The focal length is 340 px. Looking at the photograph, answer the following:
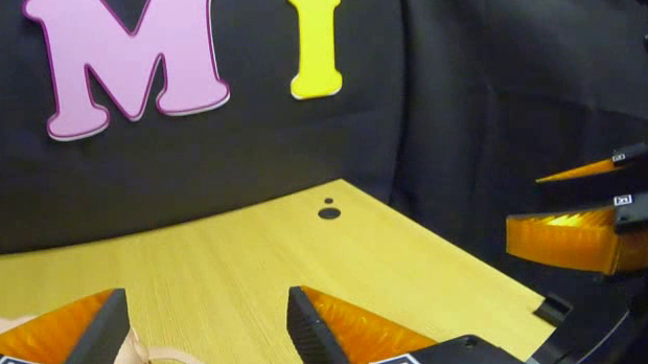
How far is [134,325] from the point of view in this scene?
0.453 m

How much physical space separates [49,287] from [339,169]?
2.498 feet

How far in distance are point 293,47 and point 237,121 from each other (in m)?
0.216

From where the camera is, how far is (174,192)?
2.147 ft

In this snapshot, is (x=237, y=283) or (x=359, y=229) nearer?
(x=237, y=283)

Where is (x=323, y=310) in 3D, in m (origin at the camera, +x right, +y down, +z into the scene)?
(0.003, 0.056, 0.125)

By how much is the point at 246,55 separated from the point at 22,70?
426mm

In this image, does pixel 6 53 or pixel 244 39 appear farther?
pixel 244 39

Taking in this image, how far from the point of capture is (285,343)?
1.536ft

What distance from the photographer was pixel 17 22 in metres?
0.317

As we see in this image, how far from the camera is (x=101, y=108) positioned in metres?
0.481

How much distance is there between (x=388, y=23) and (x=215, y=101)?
526 mm

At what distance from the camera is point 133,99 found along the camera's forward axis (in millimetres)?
509

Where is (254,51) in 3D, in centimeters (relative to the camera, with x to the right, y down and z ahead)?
(-12.7, -29.1, 61.4)

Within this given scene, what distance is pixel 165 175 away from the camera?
2.044 ft

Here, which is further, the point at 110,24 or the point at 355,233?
the point at 355,233

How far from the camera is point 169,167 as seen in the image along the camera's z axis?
0.620 meters

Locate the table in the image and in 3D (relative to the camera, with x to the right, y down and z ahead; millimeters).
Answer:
(260, 272), at (-112, 199, 626)
